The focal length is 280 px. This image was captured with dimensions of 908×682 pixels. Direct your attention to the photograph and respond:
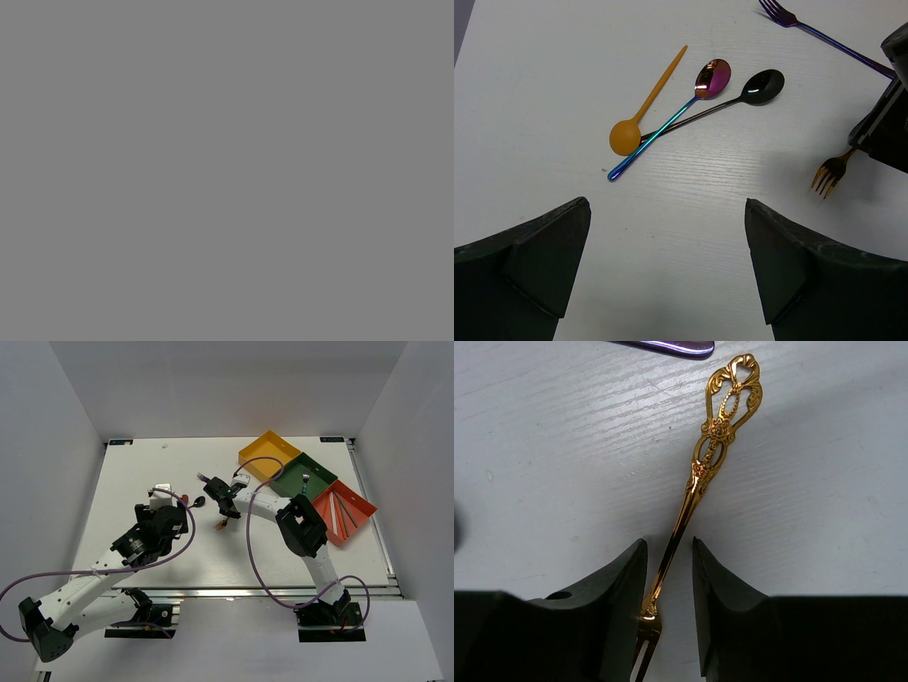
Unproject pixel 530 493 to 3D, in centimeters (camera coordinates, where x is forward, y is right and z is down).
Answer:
(14.5, -7.9, -1.2)

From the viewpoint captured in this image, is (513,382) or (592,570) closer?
(513,382)

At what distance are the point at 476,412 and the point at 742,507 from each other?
14.0 cm

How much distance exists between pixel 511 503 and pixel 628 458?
2.71 inches

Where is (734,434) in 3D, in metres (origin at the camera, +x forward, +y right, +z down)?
(0.133, 0.026, -0.039)

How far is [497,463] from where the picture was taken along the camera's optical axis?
0.14 metres

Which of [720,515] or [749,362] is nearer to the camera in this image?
[749,362]

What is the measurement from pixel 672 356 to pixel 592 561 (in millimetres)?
112

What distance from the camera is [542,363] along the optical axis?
12.8 cm

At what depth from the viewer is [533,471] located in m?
0.14

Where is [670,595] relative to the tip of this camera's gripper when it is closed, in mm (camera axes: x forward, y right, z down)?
(9, 0, 29)

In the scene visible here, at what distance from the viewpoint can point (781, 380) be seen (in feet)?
0.41

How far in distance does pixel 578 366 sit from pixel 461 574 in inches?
5.33

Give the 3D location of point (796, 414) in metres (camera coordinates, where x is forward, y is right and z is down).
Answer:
(0.130, 0.054, -0.048)

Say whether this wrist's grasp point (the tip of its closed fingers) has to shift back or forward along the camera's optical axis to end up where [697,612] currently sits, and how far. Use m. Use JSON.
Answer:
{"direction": "back", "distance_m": 0.035}

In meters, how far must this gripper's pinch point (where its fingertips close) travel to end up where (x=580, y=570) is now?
0.05

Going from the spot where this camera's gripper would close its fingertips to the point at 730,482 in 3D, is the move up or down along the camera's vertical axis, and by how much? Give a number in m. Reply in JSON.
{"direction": "up", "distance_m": 0.033}

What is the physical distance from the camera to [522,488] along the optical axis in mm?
145

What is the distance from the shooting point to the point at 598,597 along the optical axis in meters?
0.07

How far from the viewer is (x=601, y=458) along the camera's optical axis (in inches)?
5.47

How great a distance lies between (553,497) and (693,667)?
13.1 centimetres

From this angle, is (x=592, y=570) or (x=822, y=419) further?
(x=592, y=570)

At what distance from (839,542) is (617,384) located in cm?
13.8

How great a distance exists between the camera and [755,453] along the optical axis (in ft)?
0.44

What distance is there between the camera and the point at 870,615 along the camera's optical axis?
0.03 metres
